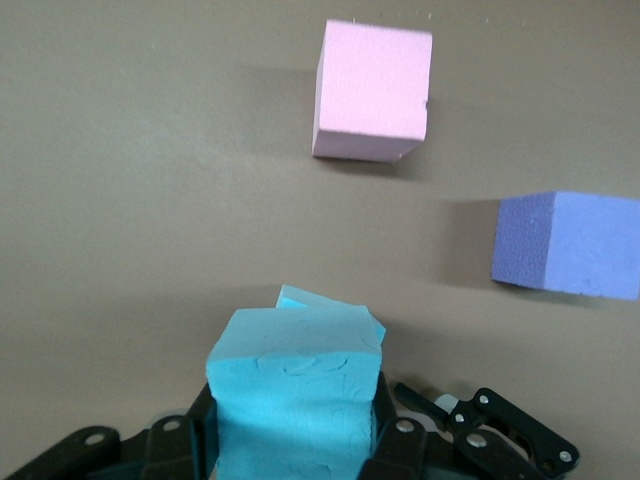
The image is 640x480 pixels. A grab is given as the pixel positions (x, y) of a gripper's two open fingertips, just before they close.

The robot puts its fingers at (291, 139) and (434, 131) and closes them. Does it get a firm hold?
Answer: Yes

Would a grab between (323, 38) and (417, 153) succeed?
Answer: Yes

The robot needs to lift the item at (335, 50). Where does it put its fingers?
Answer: [[299, 93], [428, 107]]

